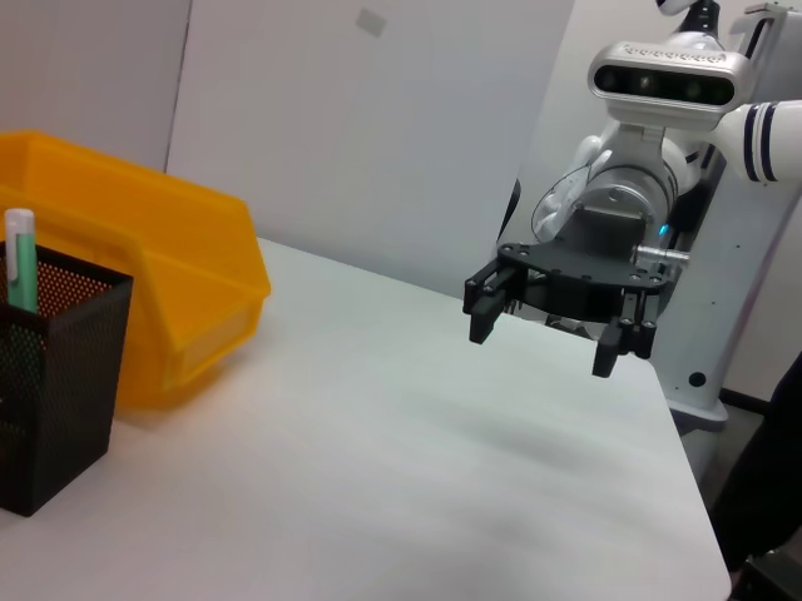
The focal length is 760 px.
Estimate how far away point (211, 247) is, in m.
0.566
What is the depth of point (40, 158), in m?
0.583
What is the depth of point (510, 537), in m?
0.465
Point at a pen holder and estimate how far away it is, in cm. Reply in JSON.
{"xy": [50, 377], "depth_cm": 35.5}
